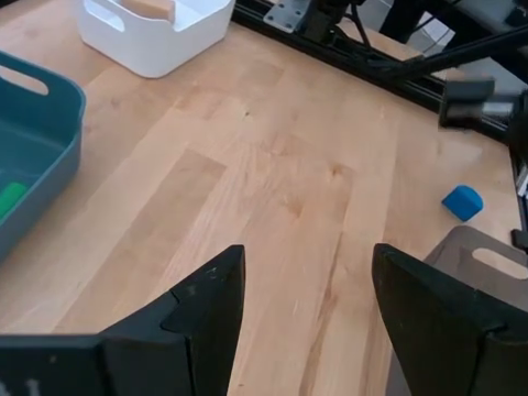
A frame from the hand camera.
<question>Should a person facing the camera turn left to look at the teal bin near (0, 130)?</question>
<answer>no</answer>
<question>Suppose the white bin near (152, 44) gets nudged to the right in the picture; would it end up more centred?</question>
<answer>yes</answer>
